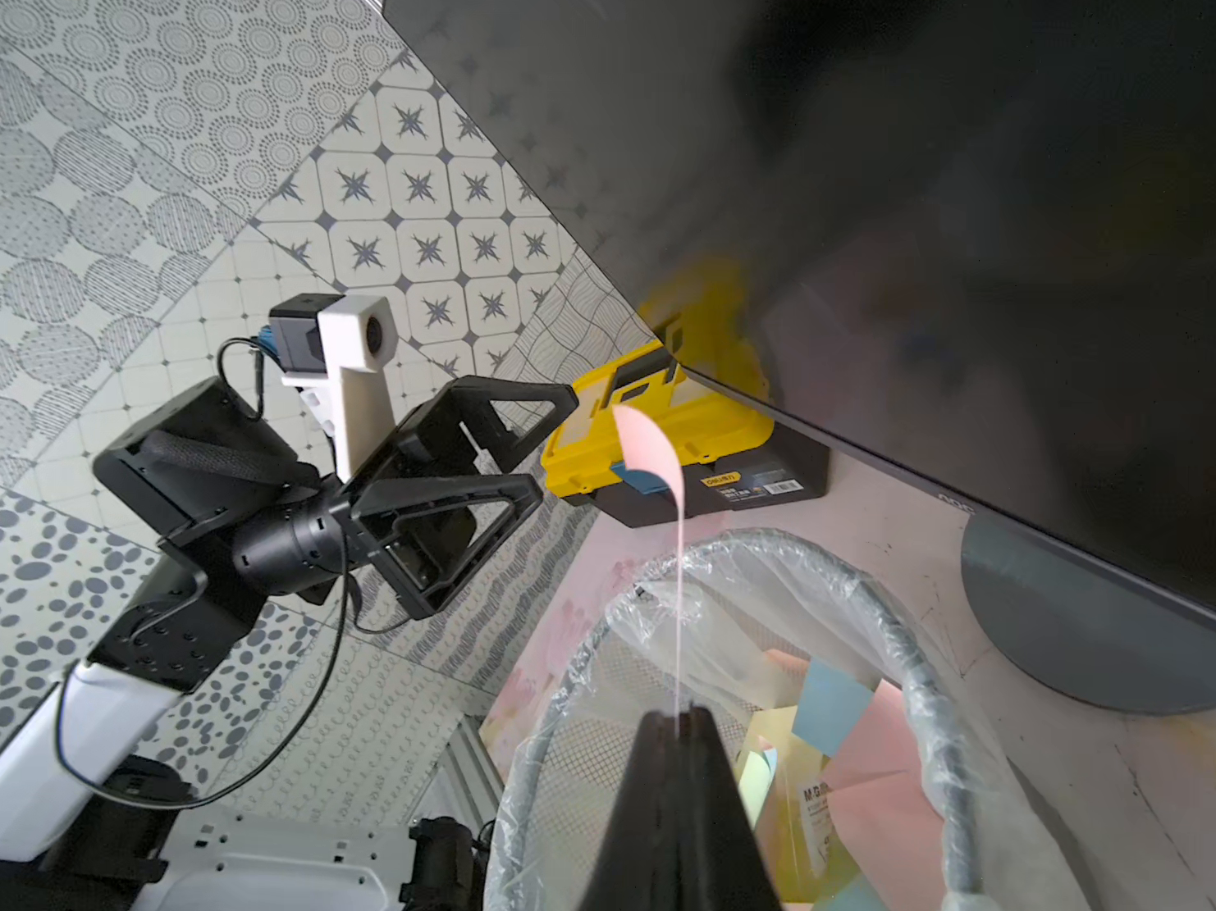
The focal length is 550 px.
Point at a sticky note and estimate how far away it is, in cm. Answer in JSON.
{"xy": [834, 702], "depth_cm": 33.2}
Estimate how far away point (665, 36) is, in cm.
17.7
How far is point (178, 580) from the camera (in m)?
0.33
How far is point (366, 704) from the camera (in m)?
0.80
